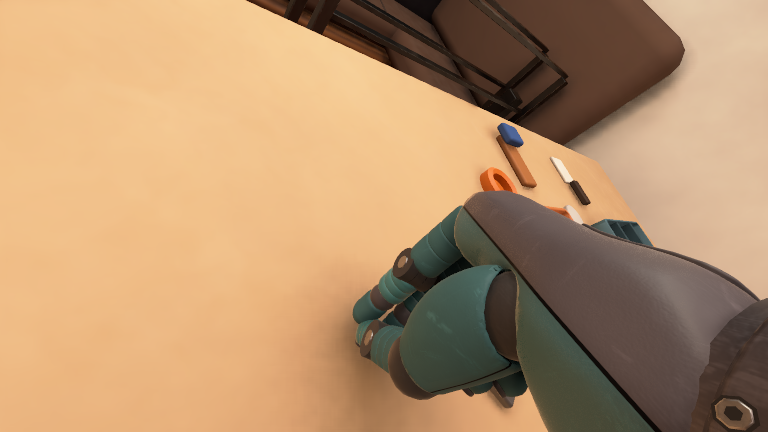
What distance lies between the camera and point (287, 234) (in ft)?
0.61

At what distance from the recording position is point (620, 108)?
102.9 centimetres

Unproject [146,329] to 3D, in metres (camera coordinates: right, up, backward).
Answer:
(-0.094, -0.045, -0.127)

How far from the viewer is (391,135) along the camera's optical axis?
1.017ft

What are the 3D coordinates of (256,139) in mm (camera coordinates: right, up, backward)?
(-83, 50, -208)

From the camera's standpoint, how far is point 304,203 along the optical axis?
0.673 feet

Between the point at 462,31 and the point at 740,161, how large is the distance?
1.00 m

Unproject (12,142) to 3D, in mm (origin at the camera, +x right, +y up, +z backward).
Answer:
(-152, 30, -131)

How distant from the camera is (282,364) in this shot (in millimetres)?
150

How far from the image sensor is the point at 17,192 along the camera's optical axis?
0.406 feet

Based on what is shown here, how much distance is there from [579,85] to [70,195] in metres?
1.19

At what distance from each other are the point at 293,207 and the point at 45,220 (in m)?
0.11

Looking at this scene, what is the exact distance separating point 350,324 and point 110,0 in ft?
0.80

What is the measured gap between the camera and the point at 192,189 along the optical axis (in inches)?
6.53

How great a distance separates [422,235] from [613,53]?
1.03m

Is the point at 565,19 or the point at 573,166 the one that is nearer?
the point at 573,166

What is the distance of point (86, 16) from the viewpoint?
17.9 centimetres

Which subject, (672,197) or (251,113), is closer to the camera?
(251,113)

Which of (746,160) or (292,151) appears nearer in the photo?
(292,151)

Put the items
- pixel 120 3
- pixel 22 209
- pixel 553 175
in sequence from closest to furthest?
pixel 22 209
pixel 120 3
pixel 553 175

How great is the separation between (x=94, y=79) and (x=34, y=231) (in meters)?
0.09

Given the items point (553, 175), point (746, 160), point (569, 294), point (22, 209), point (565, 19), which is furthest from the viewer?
point (565, 19)

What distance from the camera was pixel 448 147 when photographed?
37.2cm
